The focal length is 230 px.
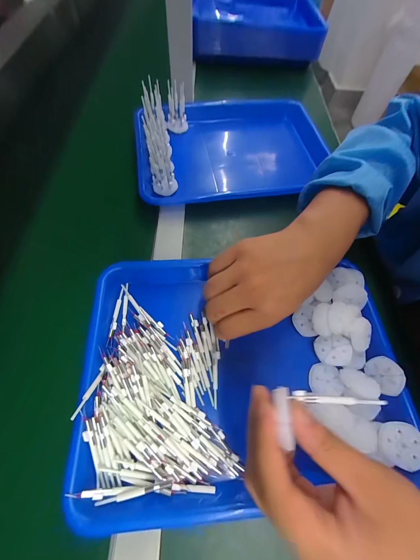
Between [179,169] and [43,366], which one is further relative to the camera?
[43,366]

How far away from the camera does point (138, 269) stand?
0.290 meters

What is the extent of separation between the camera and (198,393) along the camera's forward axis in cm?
24.8

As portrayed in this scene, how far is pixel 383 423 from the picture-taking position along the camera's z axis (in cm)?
23.6

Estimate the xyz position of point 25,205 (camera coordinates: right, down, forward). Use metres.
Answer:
(-1.625, -0.656, 2.045)

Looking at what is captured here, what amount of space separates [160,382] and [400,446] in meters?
0.242

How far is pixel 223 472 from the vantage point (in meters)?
0.221

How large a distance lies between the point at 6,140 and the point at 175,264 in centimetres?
223.2

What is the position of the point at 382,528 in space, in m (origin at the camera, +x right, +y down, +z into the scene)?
(0.095, 0.136, 0.127)

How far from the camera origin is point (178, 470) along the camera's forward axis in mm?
216

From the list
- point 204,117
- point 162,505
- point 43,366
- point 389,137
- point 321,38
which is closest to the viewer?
point 162,505

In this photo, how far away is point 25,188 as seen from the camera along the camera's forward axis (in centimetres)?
196.8

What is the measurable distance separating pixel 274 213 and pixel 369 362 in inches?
9.38

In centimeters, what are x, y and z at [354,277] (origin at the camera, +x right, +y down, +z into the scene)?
(18.2, -0.3, 29.3)

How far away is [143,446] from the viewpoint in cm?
20.9

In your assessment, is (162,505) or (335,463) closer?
(335,463)

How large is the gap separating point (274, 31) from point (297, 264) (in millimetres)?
610

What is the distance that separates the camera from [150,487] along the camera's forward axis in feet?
0.660

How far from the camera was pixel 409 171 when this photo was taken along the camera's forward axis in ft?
0.849

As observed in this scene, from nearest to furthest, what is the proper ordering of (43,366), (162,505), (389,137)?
(162,505)
(389,137)
(43,366)

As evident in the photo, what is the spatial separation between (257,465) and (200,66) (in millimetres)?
805

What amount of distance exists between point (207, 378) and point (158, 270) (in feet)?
0.464

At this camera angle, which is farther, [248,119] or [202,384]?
[248,119]
